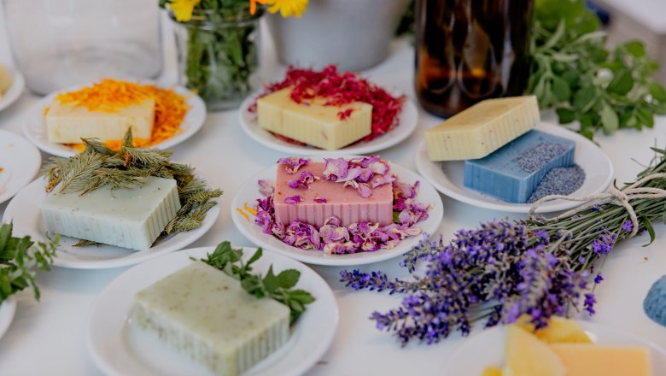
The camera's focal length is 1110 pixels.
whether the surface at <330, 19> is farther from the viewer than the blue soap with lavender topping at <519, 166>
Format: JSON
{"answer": true}
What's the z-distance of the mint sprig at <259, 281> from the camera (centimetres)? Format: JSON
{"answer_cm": 70.7}
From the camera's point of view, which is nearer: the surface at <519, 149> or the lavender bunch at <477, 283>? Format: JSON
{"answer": "lavender bunch at <477, 283>"}
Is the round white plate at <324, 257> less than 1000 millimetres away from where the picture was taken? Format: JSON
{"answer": true}
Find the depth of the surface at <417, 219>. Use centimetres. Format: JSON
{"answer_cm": 81.9}
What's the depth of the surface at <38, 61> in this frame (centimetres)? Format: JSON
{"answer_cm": 106.3}
